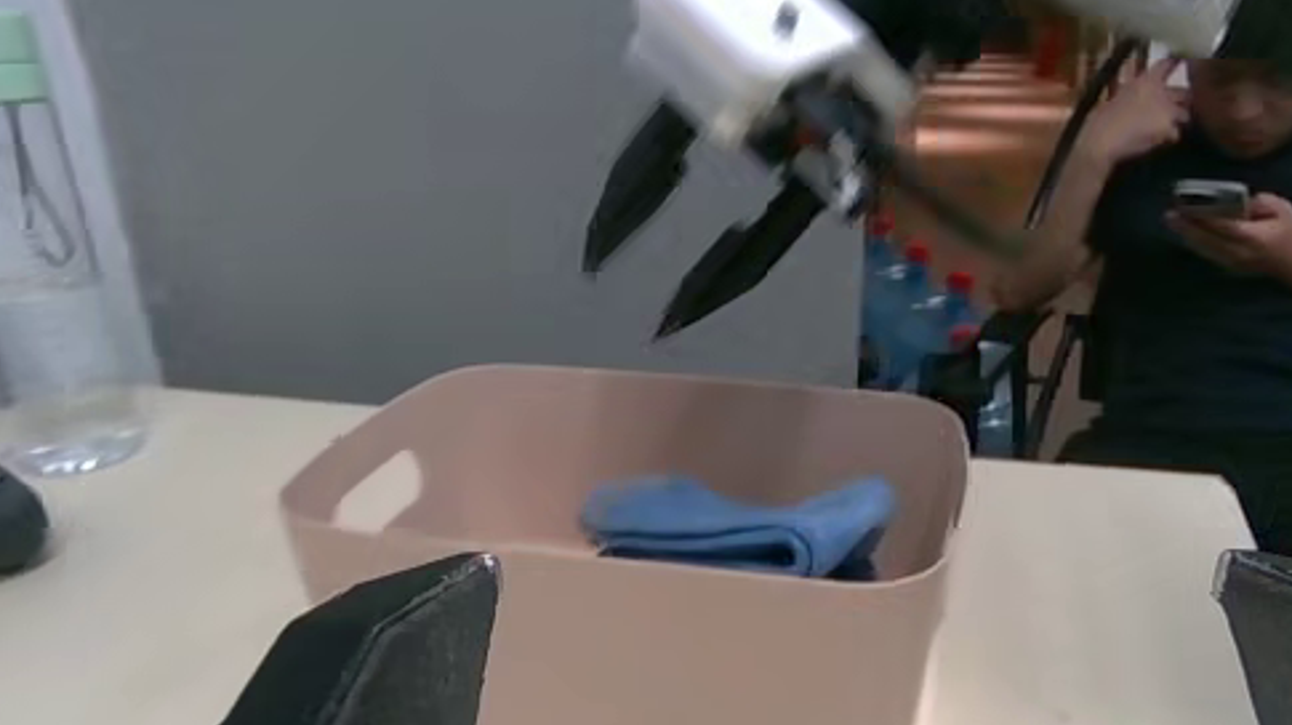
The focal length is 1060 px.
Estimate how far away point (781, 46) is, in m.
0.261
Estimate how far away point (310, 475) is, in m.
0.390
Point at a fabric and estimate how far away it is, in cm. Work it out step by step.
Position in the image: (656, 518)
Opposite edges: (584, 527), (885, 527)
Size in the image = 885 − 584 = 301 px
Physical size ≈ 10.4 cm
Distance from the camera = focal length × physical size ÷ size in the image = 1060 × 10.4 ÷ 301 = 36.6 cm
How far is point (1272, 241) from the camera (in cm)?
113.6
